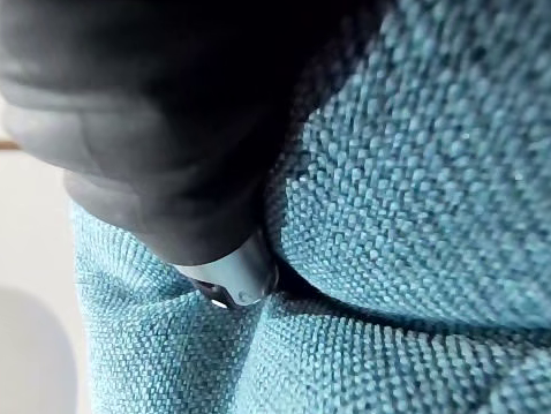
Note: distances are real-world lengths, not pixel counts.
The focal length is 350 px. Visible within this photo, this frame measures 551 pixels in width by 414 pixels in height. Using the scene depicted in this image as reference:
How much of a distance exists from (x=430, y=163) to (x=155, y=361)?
0.074 metres

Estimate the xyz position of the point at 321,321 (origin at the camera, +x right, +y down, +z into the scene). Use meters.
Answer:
(0.008, 0.021, 0.062)

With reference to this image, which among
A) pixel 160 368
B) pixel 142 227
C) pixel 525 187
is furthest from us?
pixel 160 368

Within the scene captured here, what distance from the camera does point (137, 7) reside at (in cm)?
3.8

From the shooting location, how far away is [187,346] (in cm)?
8.1

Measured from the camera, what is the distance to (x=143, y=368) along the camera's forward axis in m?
0.081

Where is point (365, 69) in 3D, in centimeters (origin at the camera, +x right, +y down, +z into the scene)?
(1.0, -1.5, 3.9)

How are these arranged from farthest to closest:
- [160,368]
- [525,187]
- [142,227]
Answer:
[160,368], [142,227], [525,187]

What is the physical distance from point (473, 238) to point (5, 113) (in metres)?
0.064

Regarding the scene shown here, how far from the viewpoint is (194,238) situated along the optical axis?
5.7 centimetres

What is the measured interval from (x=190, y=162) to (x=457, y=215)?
0.034 metres

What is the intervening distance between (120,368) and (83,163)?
5.6cm

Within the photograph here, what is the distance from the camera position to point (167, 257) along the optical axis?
63 millimetres

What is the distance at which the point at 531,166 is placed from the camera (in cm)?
3.4

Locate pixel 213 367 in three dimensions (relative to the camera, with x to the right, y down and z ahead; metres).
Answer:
(-0.015, 0.038, 0.082)

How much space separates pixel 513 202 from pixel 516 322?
1.7cm

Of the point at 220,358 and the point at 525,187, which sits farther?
the point at 220,358

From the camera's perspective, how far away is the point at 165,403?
3.10 inches

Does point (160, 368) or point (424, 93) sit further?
point (160, 368)

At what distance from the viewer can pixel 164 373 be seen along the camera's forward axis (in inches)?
3.15

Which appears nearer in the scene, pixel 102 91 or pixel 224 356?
pixel 102 91

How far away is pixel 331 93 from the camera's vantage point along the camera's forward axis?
0.139 ft

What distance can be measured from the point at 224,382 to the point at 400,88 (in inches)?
2.91
